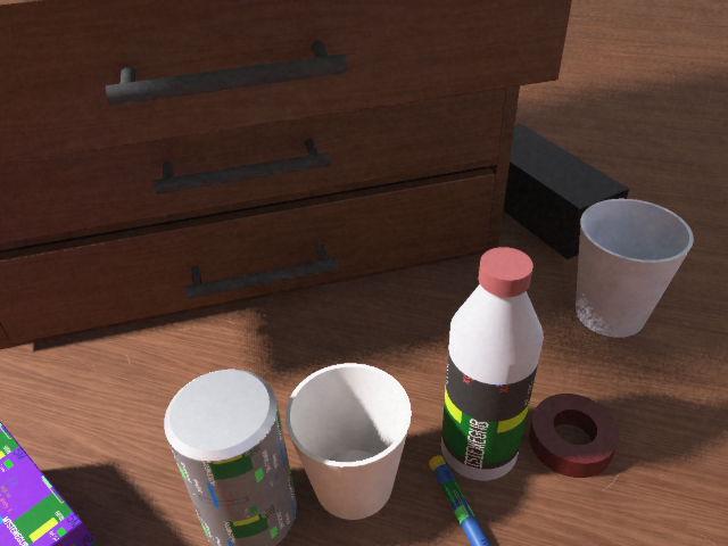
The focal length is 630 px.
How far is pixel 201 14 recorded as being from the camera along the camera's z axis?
360mm

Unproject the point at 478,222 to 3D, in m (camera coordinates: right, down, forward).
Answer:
(0.112, -0.050, 0.618)

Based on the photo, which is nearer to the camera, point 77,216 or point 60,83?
point 60,83

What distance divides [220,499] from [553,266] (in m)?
0.412

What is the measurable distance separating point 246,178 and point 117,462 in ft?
0.786

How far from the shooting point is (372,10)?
0.384 metres

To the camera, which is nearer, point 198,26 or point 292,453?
point 198,26

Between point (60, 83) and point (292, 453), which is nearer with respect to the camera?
point (60, 83)

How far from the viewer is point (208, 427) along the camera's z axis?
36.0cm

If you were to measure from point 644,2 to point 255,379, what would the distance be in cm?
120.4

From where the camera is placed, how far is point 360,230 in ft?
1.922

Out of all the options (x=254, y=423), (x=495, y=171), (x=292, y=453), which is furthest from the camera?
(x=495, y=171)

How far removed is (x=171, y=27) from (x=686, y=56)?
3.122 ft

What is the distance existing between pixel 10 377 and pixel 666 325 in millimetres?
588

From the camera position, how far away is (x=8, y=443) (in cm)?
41.3

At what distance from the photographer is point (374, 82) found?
0.414 m

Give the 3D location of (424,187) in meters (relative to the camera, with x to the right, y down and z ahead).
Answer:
(0.055, -0.078, 0.574)

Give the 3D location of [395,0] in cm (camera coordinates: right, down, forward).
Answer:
(1.9, -16.6, 38.3)

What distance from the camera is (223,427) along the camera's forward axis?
1.180 ft

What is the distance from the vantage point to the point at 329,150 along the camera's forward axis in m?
0.525

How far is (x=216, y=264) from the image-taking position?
56.8cm

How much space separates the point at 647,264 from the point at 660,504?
17.8cm

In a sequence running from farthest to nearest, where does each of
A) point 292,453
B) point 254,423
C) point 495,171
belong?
point 495,171 > point 292,453 > point 254,423
